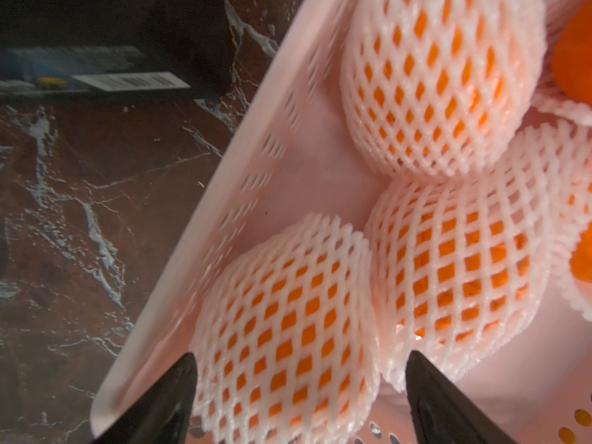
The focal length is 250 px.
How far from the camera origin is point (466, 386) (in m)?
0.173

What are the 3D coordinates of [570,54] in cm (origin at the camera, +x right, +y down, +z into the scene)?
(11.3, -6.5, 9.9)

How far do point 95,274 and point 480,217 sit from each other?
223mm

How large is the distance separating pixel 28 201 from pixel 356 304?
0.211 meters

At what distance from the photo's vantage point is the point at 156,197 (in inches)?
6.28

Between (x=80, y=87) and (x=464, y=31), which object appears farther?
(x=80, y=87)

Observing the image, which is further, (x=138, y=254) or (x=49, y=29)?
(x=138, y=254)

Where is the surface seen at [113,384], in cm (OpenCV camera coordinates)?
(-6.3, 5.3, 8.7)

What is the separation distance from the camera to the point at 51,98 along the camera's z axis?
130 millimetres

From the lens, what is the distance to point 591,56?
0.093 metres

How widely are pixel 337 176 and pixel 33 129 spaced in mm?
188

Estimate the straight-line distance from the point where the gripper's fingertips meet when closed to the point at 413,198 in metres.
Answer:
0.080

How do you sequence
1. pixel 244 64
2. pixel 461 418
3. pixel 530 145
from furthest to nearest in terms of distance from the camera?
1. pixel 244 64
2. pixel 530 145
3. pixel 461 418

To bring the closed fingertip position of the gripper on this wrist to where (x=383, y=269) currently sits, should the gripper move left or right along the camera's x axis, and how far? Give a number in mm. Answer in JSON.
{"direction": "right", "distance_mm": 36}

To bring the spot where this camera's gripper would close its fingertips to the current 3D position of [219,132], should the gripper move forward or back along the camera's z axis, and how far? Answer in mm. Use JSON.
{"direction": "forward", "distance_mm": 56}

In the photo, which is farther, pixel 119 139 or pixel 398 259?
pixel 119 139

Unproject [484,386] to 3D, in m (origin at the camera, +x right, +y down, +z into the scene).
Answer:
(0.134, 0.109, 0.173)

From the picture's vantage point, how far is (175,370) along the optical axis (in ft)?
0.270

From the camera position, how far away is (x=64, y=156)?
0.157 m

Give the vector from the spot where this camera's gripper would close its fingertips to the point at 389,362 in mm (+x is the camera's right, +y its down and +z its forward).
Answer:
(36, 4, 6)

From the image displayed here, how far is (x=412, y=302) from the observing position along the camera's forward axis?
0.317 feet

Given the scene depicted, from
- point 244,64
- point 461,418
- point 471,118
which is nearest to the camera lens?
point 461,418

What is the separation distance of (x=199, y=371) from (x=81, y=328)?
0.138 m

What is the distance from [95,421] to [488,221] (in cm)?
16.1

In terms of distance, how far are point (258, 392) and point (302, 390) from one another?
0.63 inches

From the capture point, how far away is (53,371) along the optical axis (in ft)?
0.605

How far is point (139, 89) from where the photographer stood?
0.120 metres
